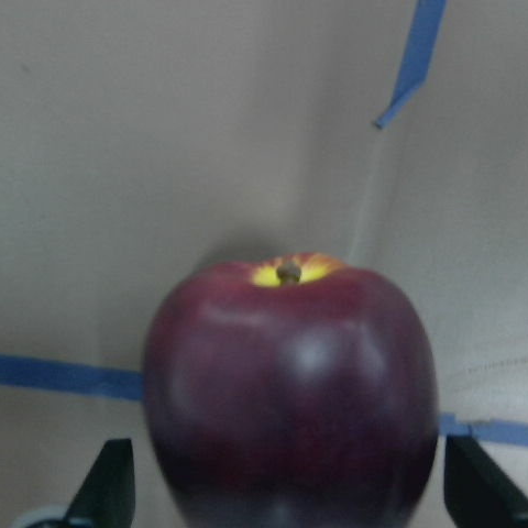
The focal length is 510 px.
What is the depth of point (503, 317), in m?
0.193
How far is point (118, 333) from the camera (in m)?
0.164
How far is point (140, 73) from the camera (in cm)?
14.9
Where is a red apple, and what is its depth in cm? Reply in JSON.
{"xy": [290, 380], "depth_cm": 12.8}
